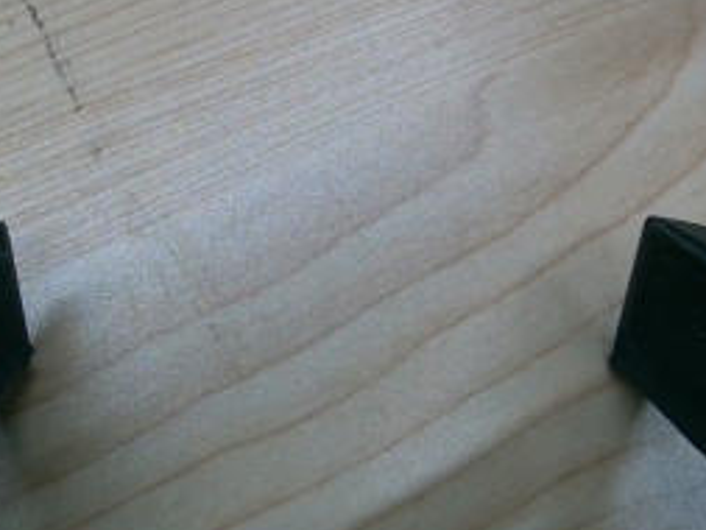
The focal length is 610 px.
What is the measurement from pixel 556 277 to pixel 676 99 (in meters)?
0.049

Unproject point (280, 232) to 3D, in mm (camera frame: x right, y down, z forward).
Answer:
(-13, -6, 107)

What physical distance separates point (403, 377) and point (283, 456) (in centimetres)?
2.3

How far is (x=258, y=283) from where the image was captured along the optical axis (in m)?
0.103

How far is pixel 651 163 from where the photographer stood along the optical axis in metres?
0.121

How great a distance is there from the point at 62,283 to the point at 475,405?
0.236ft

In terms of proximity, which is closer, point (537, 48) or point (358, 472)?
point (358, 472)

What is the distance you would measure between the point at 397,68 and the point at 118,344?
7.6cm

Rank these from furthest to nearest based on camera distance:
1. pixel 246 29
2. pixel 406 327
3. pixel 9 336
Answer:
1. pixel 246 29
2. pixel 406 327
3. pixel 9 336

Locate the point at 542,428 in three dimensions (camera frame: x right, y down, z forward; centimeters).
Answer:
(2.9, 2.6, 10.0)

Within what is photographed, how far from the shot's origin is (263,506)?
9.0 centimetres

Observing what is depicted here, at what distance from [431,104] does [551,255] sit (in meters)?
0.037

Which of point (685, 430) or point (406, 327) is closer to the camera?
point (685, 430)

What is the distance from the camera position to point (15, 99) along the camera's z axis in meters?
0.112

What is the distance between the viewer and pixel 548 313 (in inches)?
4.22

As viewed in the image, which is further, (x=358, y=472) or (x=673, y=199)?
(x=673, y=199)

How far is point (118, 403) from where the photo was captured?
93mm

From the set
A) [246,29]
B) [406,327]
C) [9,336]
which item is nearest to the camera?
[9,336]

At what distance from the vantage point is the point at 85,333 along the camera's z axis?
0.097 meters

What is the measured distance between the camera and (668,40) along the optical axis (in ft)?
0.438

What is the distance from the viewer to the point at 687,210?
0.118 metres

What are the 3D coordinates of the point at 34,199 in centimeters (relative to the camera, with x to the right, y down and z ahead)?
(-5.8, -1.2, 10.4)

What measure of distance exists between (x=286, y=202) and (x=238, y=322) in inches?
0.95
